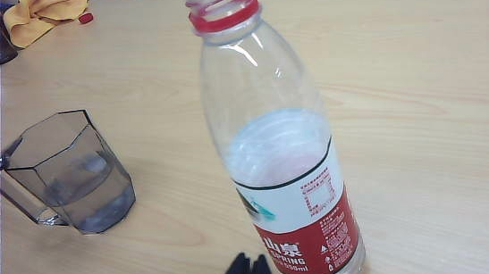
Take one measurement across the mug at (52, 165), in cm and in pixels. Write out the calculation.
Physical size ≈ 12.0 cm
Endpoints: (27, 128), (99, 233)
Size in the image = sqrt((99 - 27)^2 + (233 - 128)^2) = 127 px
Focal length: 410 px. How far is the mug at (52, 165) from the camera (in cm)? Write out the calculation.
Depth = focal length * physical size / size in the image = 410 * 12.0 / 127 = 38.7 cm
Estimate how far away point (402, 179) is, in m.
0.350
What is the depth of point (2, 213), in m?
0.464
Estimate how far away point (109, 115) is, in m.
0.580
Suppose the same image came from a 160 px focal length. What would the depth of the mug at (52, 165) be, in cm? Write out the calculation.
Depth = focal length * physical size / size in the image = 160 * 12.0 / 127 = 15.1 cm
